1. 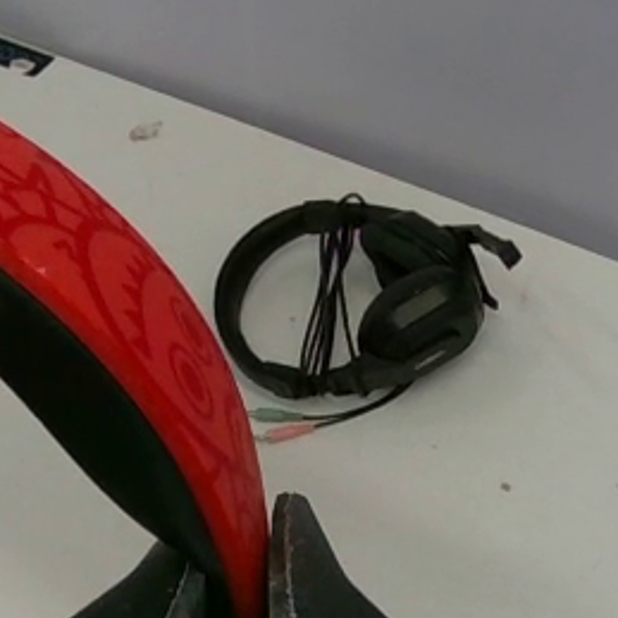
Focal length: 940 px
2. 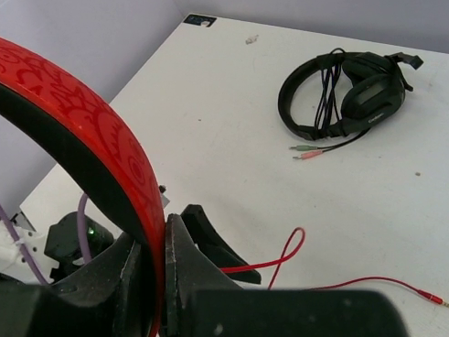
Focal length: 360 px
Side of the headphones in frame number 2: right.
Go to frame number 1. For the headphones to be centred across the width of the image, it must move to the left.
